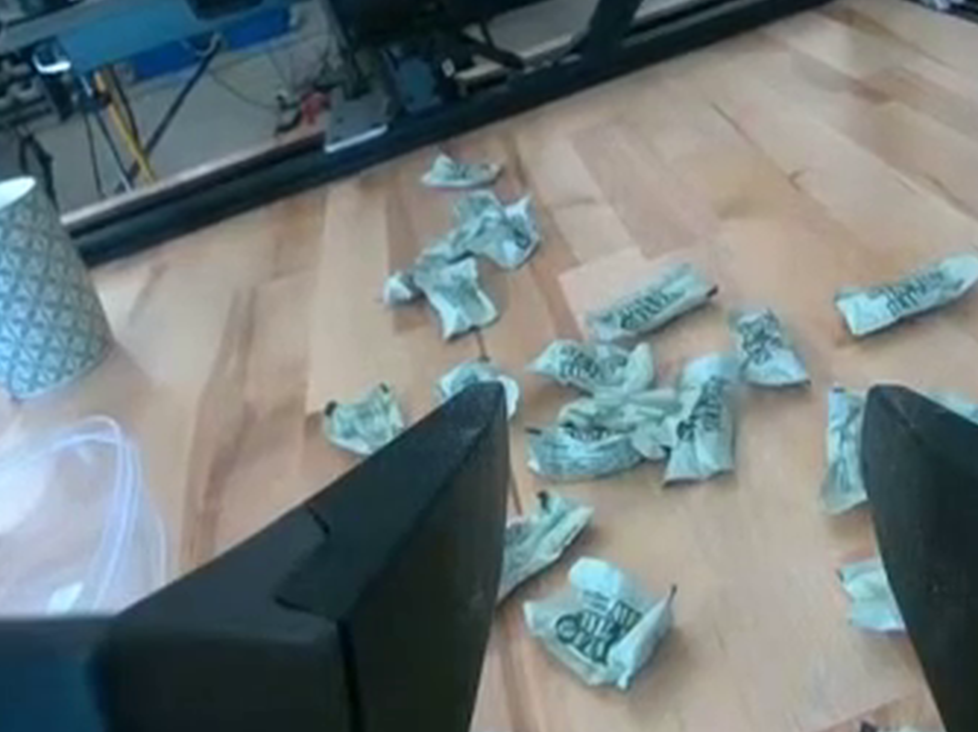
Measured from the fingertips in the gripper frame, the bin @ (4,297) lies 28.6cm left, 10.7cm down and 30.2cm forward.
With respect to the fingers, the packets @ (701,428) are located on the right.
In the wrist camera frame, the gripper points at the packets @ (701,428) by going down.
